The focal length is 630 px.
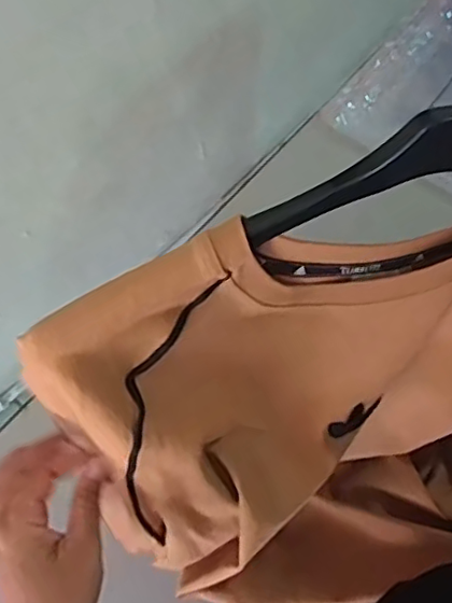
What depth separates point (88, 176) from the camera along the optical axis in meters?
1.244

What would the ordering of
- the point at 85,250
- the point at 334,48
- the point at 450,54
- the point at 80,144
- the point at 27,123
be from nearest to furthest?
the point at 450,54 → the point at 27,123 → the point at 80,144 → the point at 85,250 → the point at 334,48

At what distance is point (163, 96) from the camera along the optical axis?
1.265 meters

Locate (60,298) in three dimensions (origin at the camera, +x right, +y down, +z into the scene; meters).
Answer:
(-0.328, -0.011, 1.362)

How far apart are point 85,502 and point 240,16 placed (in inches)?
43.54

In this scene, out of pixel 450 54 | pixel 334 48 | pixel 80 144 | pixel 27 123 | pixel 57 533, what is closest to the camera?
pixel 57 533

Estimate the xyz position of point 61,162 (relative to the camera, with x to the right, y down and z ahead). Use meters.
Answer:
(-0.289, -0.254, 1.178)

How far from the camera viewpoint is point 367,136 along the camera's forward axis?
782 millimetres

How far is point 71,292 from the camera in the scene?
1366 mm

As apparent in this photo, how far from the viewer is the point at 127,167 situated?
1313 millimetres

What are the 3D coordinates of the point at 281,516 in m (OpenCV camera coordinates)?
(0.041, 0.149, 0.456)

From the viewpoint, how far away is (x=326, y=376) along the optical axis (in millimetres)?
445

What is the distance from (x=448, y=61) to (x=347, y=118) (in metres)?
0.174

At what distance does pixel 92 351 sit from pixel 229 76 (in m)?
1.138

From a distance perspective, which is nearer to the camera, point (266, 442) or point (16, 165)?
point (266, 442)

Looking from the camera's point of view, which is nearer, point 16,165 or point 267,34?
point 16,165

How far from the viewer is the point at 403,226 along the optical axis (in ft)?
2.510

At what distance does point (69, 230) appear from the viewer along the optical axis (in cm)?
128.9

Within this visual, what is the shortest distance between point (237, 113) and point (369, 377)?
3.605 ft

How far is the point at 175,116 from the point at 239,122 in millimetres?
195

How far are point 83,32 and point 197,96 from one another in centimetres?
34.2

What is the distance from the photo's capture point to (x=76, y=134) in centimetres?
117.0

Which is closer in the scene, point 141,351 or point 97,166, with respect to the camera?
point 141,351
